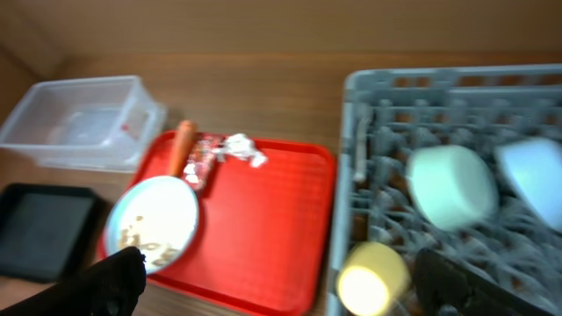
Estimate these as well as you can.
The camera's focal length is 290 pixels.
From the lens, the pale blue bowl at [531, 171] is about 0.335 m away.
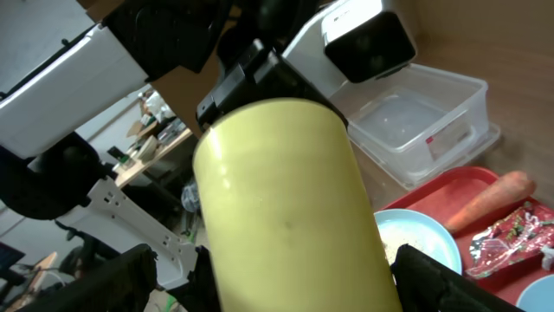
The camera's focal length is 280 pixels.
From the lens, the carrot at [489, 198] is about 0.380 m away.
